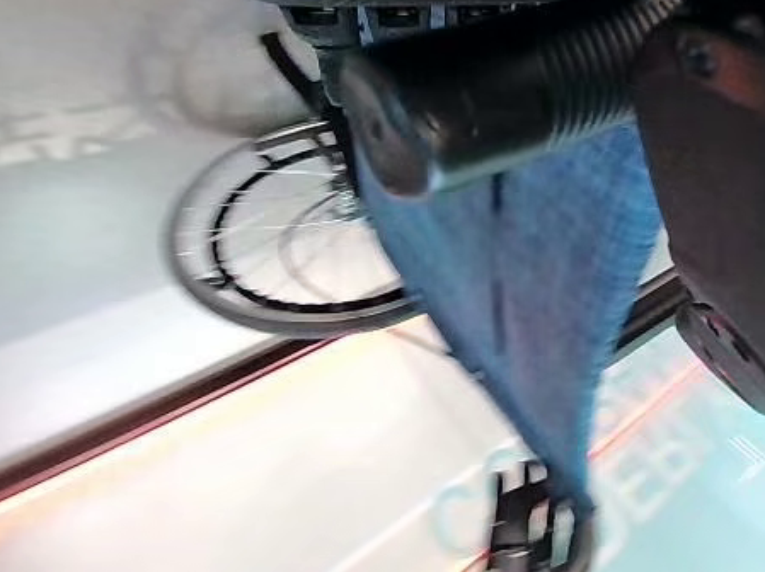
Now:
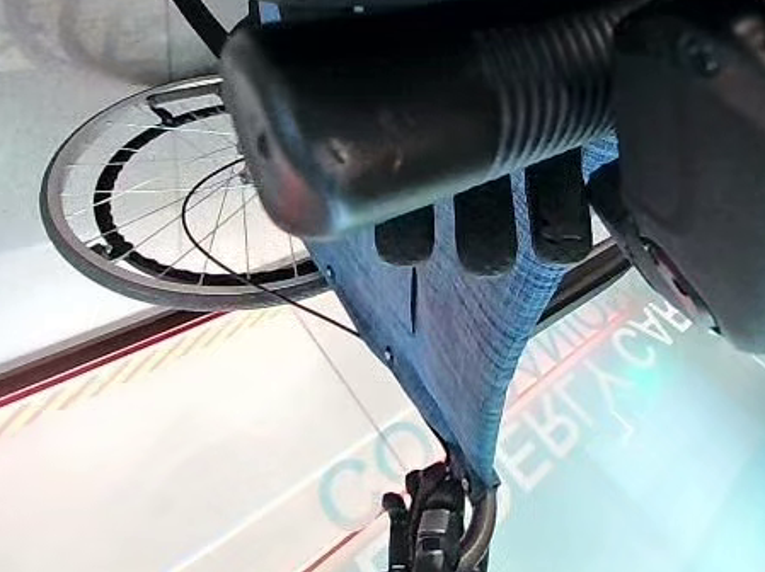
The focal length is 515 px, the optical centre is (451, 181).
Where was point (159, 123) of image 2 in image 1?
[262, 167]
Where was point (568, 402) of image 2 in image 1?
[681, 427]
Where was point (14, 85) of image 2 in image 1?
[146, 148]
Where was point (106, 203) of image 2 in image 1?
[224, 244]
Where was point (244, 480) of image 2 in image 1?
[358, 505]
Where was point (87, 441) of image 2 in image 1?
[218, 466]
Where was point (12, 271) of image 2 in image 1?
[150, 311]
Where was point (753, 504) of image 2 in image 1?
out of view
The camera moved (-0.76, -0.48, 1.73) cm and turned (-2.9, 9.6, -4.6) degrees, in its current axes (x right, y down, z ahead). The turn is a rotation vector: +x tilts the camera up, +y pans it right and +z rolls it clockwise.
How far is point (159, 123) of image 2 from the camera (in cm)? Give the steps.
Match in image 1: (262, 167)
Lens distortion: small
Corrected for the turn = (262, 167) rotated by (2.9, -9.6, 4.6) degrees = (159, 119)
Parallax in y = 119 - 123 = -4 px, too small to triangulate
Estimated depth ≈ 82.9 cm
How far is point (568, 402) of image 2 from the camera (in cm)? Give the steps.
Match in image 1: (681, 427)
Lens distortion: small
Corrected for the turn = (681, 427) rotated by (2.9, -9.6, 4.6) degrees = (563, 396)
Parallax in y = 396 - 402 = -6 px, too small to triangulate
Estimated depth ≈ 128.8 cm
